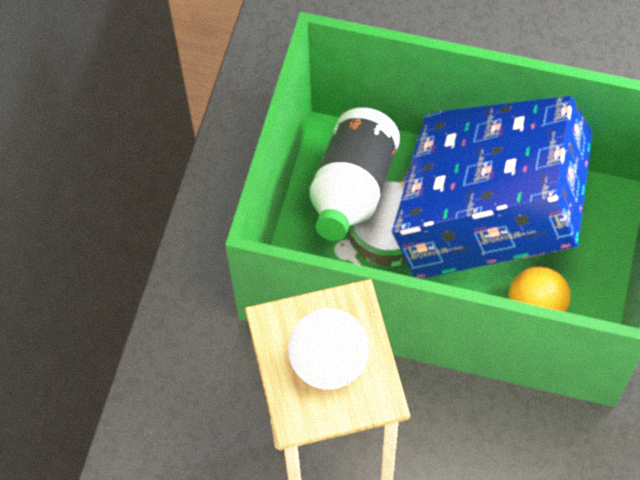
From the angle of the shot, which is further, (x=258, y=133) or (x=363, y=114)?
(x=258, y=133)

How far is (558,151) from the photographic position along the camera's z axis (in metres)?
1.306

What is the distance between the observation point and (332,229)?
1.354m

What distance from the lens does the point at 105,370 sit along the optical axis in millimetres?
2124

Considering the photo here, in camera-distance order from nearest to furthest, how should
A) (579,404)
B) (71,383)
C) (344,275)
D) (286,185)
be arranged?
(344,275), (579,404), (286,185), (71,383)

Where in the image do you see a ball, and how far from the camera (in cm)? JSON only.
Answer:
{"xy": [328, 348], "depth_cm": 101.5}

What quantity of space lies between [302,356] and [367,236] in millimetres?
410

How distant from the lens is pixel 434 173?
53.90 inches

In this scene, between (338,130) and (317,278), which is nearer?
(317,278)

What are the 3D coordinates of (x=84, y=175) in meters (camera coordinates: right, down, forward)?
(-0.300, -0.082, 1.810)

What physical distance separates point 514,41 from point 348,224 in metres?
0.347

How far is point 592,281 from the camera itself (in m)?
1.434

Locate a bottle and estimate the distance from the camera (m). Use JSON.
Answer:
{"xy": [353, 171], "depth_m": 1.366}

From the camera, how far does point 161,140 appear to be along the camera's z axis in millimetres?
2147

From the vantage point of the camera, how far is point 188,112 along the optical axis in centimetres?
227.4

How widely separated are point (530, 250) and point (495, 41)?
354 mm

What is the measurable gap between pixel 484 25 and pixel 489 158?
28.0 centimetres

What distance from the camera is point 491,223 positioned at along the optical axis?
128.7cm

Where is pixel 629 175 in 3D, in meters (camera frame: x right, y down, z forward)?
(0.322, -0.067, 1.478)
